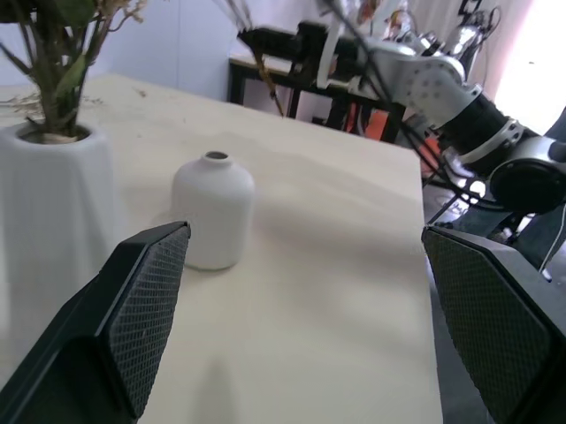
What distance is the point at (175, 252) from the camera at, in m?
Somewhere near 0.091 m.

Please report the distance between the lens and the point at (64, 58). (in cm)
Approximately 15.2 cm.

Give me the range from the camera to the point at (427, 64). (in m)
It's roughly 0.343 m from the lens.

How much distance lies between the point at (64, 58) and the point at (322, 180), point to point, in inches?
It's about 16.1 in.

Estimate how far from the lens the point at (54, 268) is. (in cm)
18.2 cm, roughly.

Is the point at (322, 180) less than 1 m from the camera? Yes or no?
Yes.

